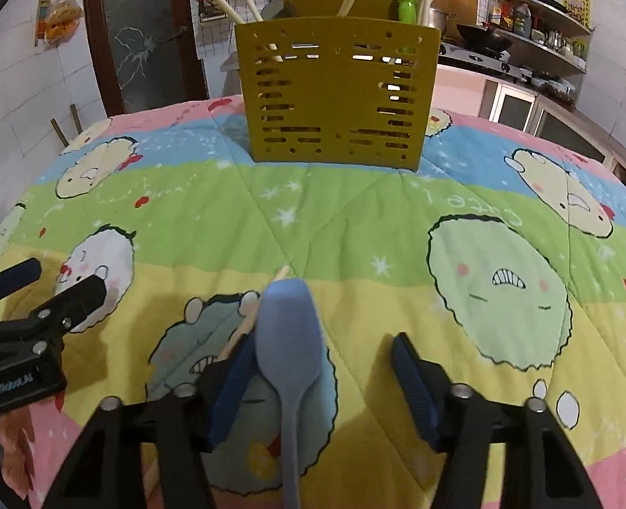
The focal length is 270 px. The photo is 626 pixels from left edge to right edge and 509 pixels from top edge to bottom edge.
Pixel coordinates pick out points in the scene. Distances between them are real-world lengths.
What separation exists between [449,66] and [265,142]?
1088mm

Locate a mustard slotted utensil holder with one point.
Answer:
(334, 93)

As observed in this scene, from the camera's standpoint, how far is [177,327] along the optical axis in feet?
0.428

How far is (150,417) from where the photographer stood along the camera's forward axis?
0.199 ft

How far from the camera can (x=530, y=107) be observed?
0.964m

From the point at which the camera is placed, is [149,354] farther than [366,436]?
Yes

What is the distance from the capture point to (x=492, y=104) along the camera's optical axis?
0.974m

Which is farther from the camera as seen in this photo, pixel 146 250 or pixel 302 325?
pixel 146 250

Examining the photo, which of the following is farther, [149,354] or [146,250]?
[146,250]

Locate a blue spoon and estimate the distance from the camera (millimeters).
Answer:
(288, 328), 122 millimeters

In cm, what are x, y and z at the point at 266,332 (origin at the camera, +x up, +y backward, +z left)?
(-3.6, -12.1, 2.1)

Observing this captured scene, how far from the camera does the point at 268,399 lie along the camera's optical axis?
0.349 ft

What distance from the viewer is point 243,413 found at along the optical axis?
0.102 meters

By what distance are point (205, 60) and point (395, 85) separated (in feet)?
4.760

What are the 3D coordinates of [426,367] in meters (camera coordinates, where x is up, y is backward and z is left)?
(-0.040, -0.086, -0.040)

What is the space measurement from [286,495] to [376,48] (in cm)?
25.9

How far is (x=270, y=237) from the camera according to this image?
0.170 metres

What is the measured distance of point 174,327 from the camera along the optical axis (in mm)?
130

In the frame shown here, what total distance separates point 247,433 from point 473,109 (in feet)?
4.874

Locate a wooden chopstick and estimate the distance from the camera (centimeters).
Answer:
[244, 324], 13.2 centimeters
